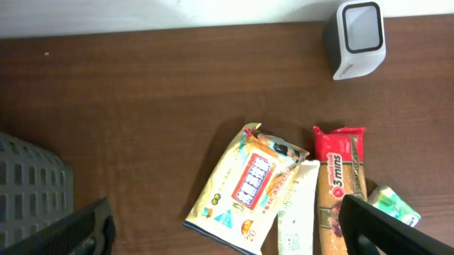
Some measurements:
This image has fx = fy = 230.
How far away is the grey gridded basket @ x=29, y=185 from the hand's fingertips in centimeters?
31.2cm in a straight line.
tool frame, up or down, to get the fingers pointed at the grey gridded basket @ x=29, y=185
Move down.
